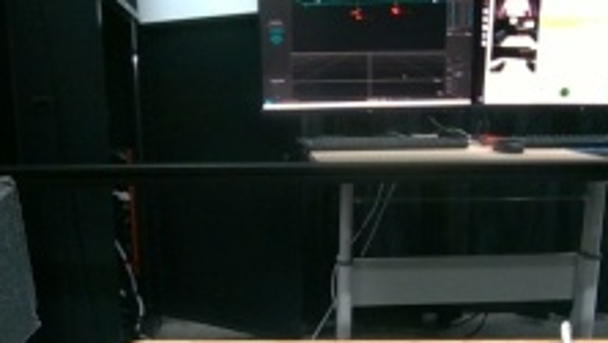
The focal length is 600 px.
Prompt: What is the depth value of the spot at (x=445, y=273)?
Response: Approximately 1.80 m.

Prompt: what's the real distance the spot at (x=294, y=187) to the spot at (x=154, y=248)
Response: Approximately 0.60 m.

Prompt: Camera distance of the spot at (x=488, y=251)?
Response: Approximately 2.27 m.

Prompt: What's the range from the camera to the spot at (x=294, y=187)?
Response: Approximately 1.87 m.

Prompt: Give me the direct distance from the spot at (x=376, y=89) to the spot at (x=445, y=273).
Response: Approximately 0.59 m.

Prompt: Using depth, how far is the spot at (x=236, y=141) from the spot at (x=204, y=237)?
Response: Approximately 0.35 m.

Prompt: how far away is the spot at (x=236, y=141) from the camera in this shot
Response: Approximately 2.04 m.

